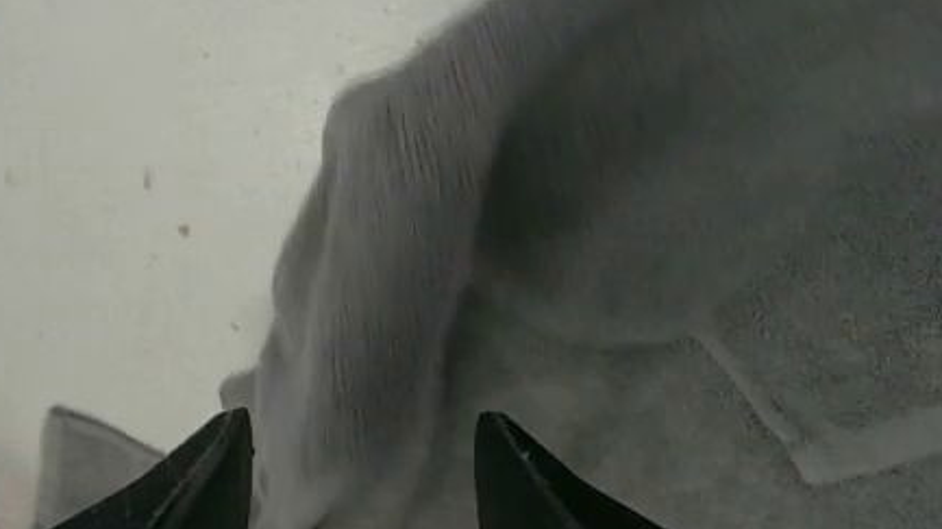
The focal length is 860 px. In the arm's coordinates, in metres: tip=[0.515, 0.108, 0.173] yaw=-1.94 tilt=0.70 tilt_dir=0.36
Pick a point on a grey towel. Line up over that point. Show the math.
Grey towel: pixel (697, 207)
Going straight down, the gripper lands at: (600, 223)
Error right in the image ≈ 0.028 m
Error up in the image ≈ 0.008 m
Image right, in the arm's axes = (cos(yaw), sin(yaw)) = (cos(-1.94), sin(-1.94)) = (-0.361, -0.933)
Image up, in the arm's axes = (-sin(yaw), cos(yaw)) = (0.933, -0.361)
Move = error right * image right + error up * image up = 0.028 * (-0.361, -0.933) + 0.008 * (0.933, -0.361) = (-0.003, -0.029) m
New position = tip + move = (0.515, 0.108) + (-0.003, -0.029) = (0.512, 0.079) m
Length of the move = sqrt((-0.003)^2 + (-0.029)^2) = 0.029 m
Lined up to begin with (within 0.02 m)? 0.029 >= 0.02, so no
